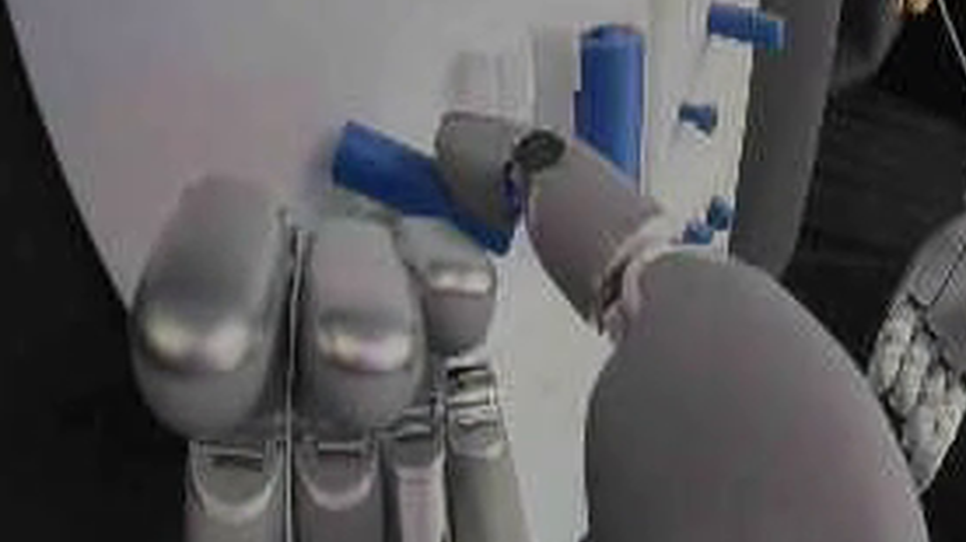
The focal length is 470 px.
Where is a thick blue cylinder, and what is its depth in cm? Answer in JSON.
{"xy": [610, 57], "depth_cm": 15.4}
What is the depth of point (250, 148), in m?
0.104
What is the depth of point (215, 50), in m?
0.090
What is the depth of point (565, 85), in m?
0.181
